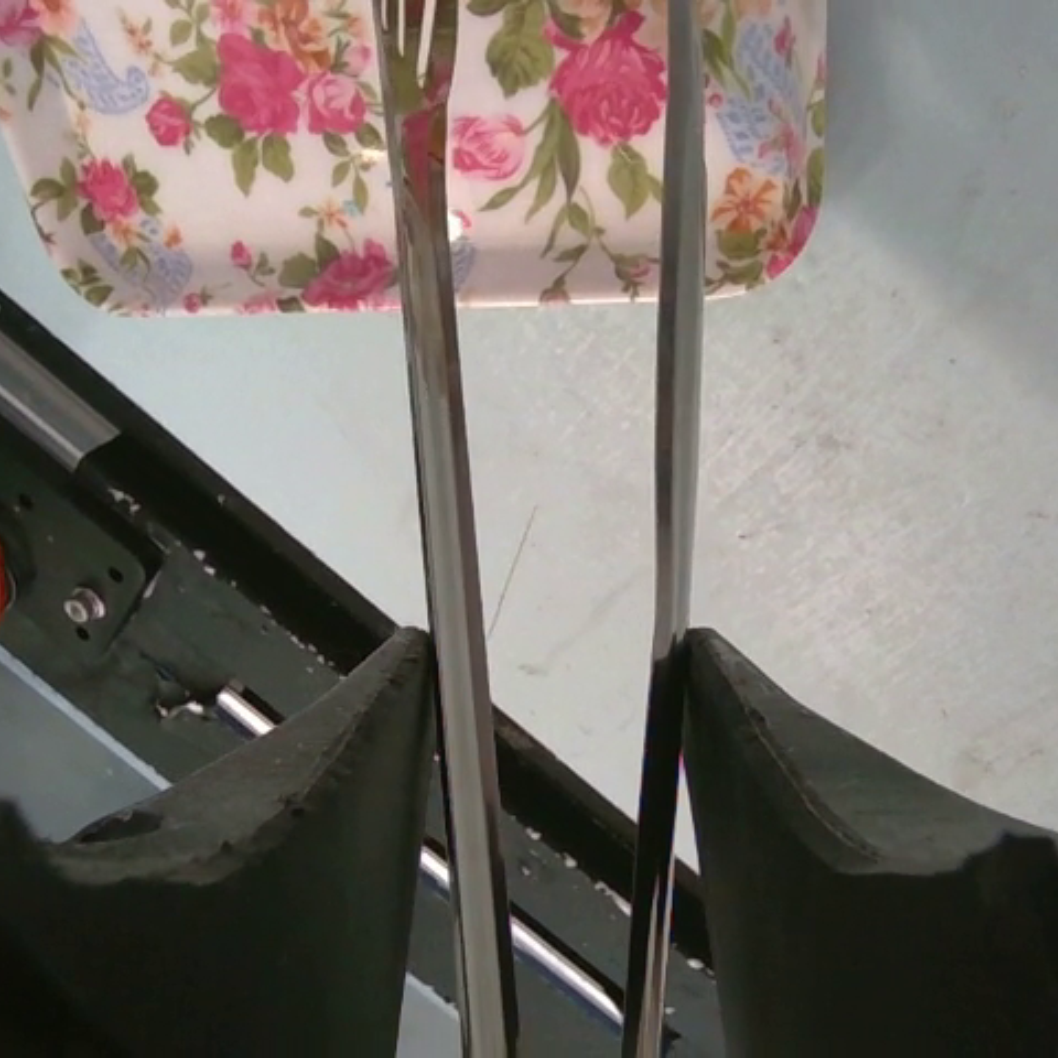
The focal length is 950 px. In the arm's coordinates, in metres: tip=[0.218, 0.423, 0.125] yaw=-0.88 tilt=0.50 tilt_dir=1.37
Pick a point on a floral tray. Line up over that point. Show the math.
Floral tray: pixel (184, 109)
Spot straight below the gripper: (553, 644)
Offset right in the picture ≈ -0.141 m
Offset up in the picture ≈ 0.067 m
Picture right, in the arm's axes = (cos(yaw), sin(yaw)) = (cos(-0.88), sin(-0.88)) = (0.637, -0.771)
Picture up, in the arm's axes = (-sin(yaw), cos(yaw)) = (0.771, 0.637)
Move = offset right · picture right + offset up · picture up = -0.141 · (0.637, -0.771) + 0.067 · (0.771, 0.637) = (-0.038, 0.151) m
New position = tip + move = (0.218, 0.423) + (-0.038, 0.151) = (0.180, 0.574) m
Length of the move = √((-0.038)² + 0.151²) = 0.156 m
Lined up already (within 0.02 m)? 0.156 ≥ 0.02, so no
